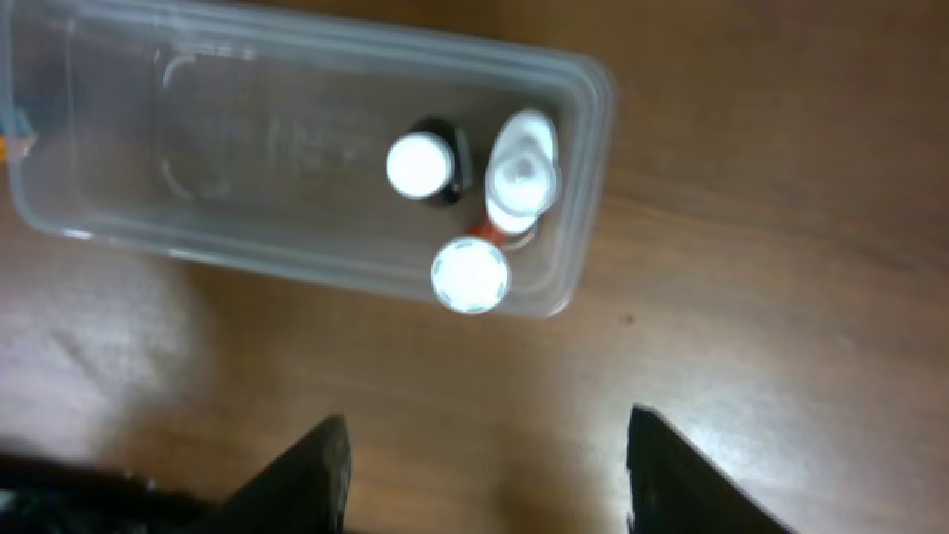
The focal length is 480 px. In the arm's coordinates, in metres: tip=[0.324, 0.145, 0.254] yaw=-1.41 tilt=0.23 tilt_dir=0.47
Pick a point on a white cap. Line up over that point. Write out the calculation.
White cap: pixel (469, 266)
Going straight down, the gripper lands at: (492, 286)
Offset right in the image ≈ -0.011 m
Offset up in the image ≈ 0.009 m
Image right, in the arm's axes = (cos(yaw), sin(yaw)) = (cos(-1.41), sin(-1.41)) = (0.160, -0.987)
Image up, in the arm's axes = (-sin(yaw), cos(yaw)) = (0.987, 0.160)
Move = offset right · image right + offset up · image up = -0.011 · (0.160, -0.987) + 0.009 · (0.987, 0.160) = (0.007, 0.012) m
New position = tip + move = (0.324, 0.145) + (0.007, 0.012) = (0.331, 0.157) m
Length of the move = √(0.007² + 0.012²) = 0.014 m
Lined up already (within 0.02 m)? 0.014 < 0.02, so yes
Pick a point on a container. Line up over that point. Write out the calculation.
Container: pixel (223, 113)
Going straight down, the gripper lands at: (492, 286)
Offset right in the image ≈ -0.203 m
Offset up in the image ≈ 0.091 m
Image right, in the arm's axes = (cos(yaw), sin(yaw)) = (cos(-1.41), sin(-1.41)) = (0.160, -0.987)
Image up, in the arm's axes = (-sin(yaw), cos(yaw)) = (0.987, 0.160)
Move = offset right · image right + offset up · image up = -0.203 · (0.160, -0.987) + 0.091 · (0.987, 0.160) = (0.057, 0.215) m
New position = tip + move = (0.324, 0.145) + (0.057, 0.215) = (0.381, 0.360) m
Length of the move = √(0.057² + 0.215²) = 0.222 m
Lined up already (within 0.02 m)? 0.222 ≥ 0.02, so no
